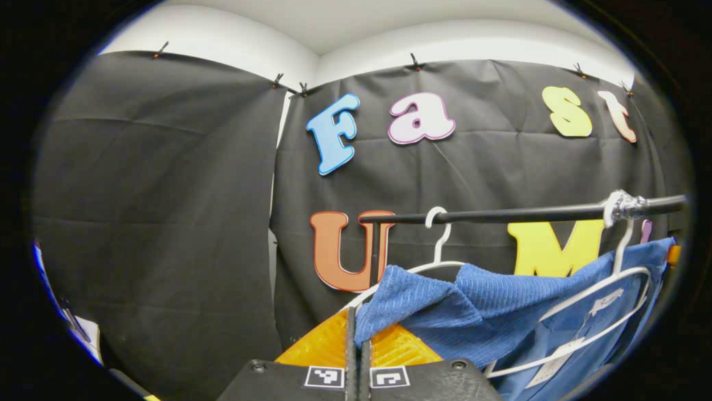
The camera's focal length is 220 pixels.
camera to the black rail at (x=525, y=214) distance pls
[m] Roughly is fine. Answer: 0.18 m
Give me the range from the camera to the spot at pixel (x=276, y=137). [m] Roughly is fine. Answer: 0.82 m
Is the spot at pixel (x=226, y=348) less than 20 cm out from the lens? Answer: No
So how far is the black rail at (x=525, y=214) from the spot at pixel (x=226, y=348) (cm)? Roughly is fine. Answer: 93 cm
